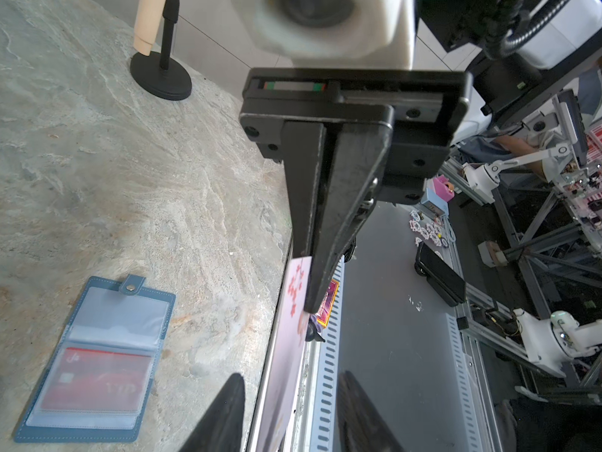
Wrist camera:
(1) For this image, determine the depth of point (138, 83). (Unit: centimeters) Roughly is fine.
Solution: 50 centimeters
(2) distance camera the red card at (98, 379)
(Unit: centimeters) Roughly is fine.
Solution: 26 centimeters
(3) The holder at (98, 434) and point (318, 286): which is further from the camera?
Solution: the holder at (98, 434)
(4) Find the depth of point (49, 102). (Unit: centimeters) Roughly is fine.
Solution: 39 centimeters
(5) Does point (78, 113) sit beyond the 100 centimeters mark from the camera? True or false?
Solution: false
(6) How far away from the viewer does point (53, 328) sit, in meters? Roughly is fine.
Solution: 0.27 meters
